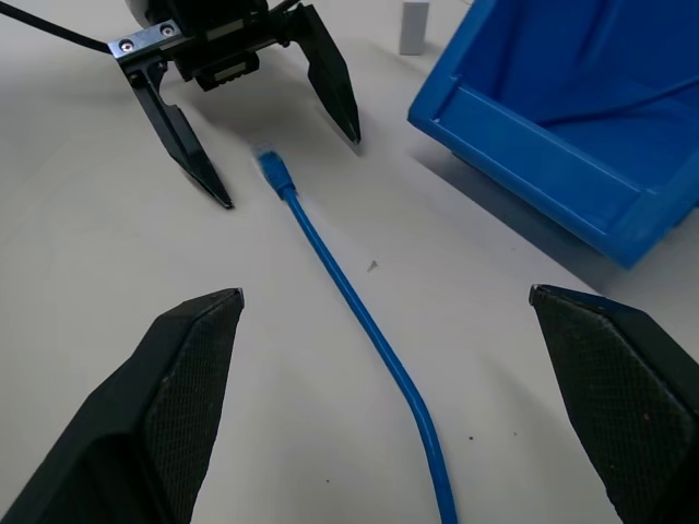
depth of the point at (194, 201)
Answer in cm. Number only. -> 21.7
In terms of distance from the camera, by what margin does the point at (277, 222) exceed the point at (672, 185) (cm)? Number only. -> 5.0
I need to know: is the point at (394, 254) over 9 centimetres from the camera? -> Yes
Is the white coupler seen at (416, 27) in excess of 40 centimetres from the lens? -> No
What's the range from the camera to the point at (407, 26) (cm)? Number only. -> 28.1
